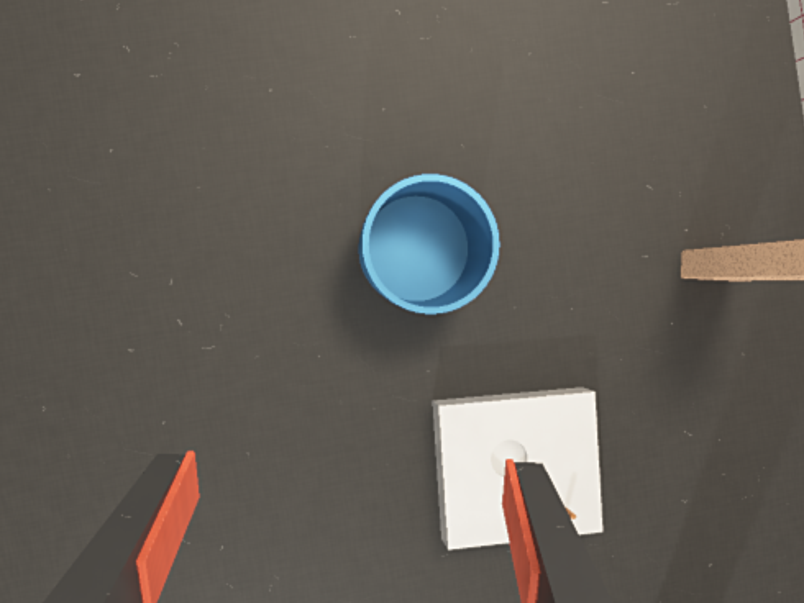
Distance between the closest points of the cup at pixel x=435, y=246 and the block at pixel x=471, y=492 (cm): 7
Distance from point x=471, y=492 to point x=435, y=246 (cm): 17
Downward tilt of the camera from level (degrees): 81
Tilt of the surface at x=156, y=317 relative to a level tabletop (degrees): 0
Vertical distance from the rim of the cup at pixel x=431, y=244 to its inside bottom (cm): 6
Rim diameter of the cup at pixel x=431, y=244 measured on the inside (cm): 8
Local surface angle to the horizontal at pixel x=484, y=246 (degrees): 87
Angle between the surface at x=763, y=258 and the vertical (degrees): 0
